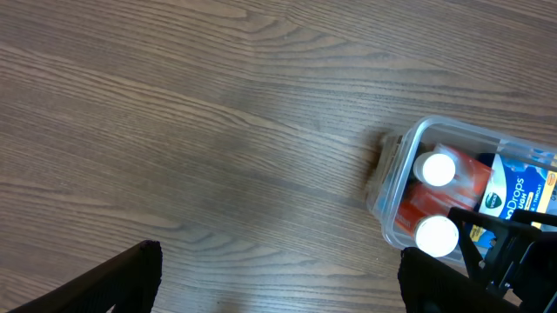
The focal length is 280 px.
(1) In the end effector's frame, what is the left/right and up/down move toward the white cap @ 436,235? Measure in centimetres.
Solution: It's 12.9 centimetres right and 8.6 centimetres down in the gripper's frame.
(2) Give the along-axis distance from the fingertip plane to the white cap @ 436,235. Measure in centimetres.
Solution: About 10.8 centimetres, forward only.
